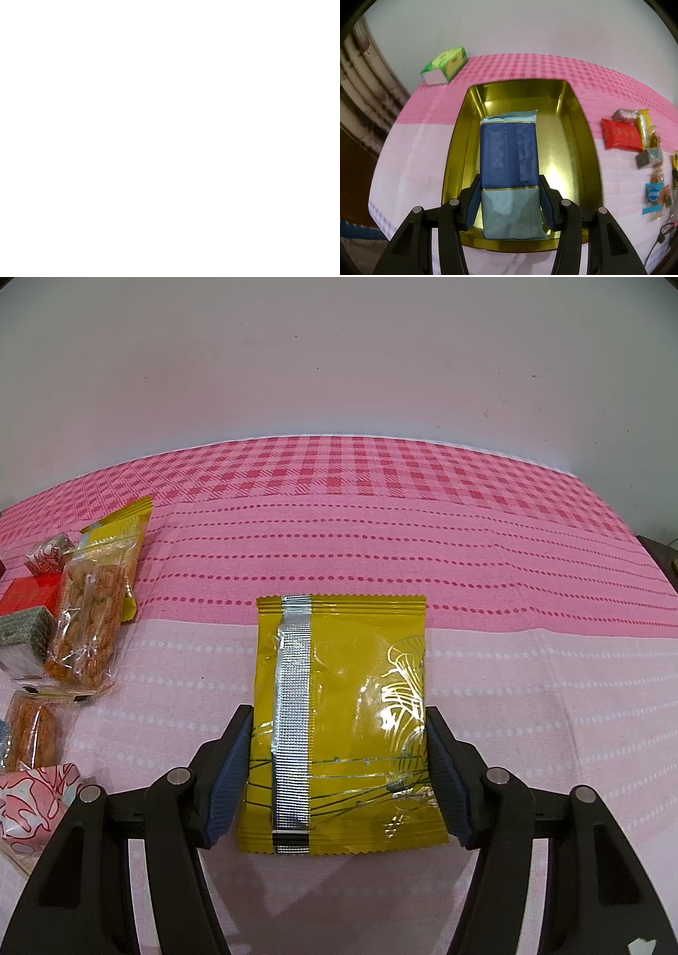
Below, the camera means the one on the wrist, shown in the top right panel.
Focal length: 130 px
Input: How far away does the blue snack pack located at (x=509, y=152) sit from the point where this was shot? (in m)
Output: About 0.108 metres
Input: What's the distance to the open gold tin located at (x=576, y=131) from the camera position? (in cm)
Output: About 17.6 centimetres
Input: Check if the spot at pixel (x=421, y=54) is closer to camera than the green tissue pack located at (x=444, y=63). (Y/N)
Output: N
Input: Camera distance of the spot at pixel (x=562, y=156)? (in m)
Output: About 0.175 metres
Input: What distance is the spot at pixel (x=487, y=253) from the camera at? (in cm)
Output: About 12.1 centimetres
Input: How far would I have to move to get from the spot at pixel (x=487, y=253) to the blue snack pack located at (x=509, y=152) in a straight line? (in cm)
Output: About 13.9 centimetres
